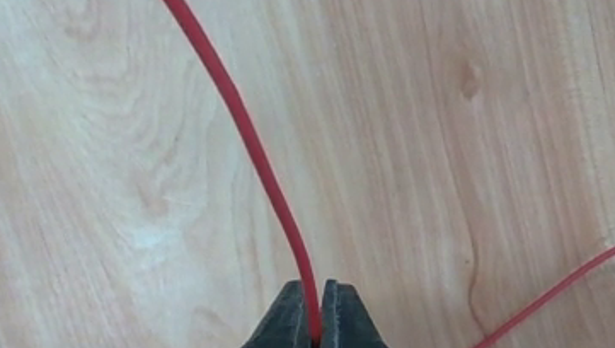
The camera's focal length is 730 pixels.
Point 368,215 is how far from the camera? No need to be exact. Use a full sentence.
Point 368,215 appears at a camera distance of 198 mm.
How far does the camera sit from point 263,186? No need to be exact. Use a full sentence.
In camera coordinates, point 263,186 has a depth of 196 mm.
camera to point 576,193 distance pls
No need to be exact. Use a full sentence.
The depth of point 576,193 is 200 mm.
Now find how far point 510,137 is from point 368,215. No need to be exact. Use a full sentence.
The straight-line distance between point 368,215 and point 510,137 is 44 mm.
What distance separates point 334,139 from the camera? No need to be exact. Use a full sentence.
The camera sees point 334,139 at a depth of 197 mm.
